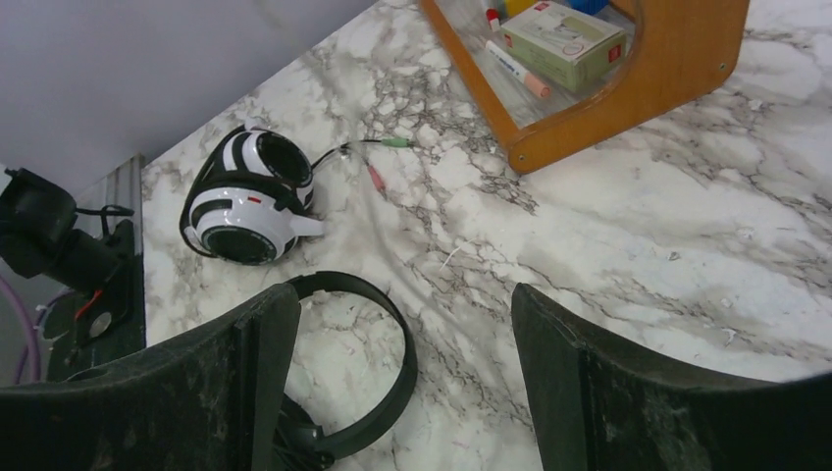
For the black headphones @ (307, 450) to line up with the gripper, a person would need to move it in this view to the right.
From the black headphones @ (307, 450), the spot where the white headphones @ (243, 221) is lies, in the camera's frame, 82 millimeters left, 144 millimeters up and 105 millimeters forward.
